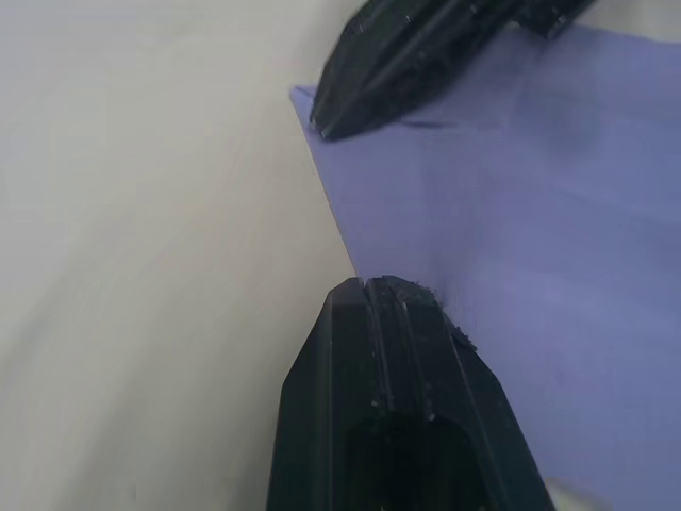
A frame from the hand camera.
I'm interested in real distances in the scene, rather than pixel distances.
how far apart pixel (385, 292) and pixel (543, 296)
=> Roughly 4.0cm.
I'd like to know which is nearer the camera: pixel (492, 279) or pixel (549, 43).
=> Pixel (492, 279).
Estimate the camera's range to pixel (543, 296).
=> Roughly 9.2cm.
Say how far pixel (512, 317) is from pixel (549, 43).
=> Roughly 9.0cm.
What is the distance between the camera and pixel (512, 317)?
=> Roughly 9.1cm.
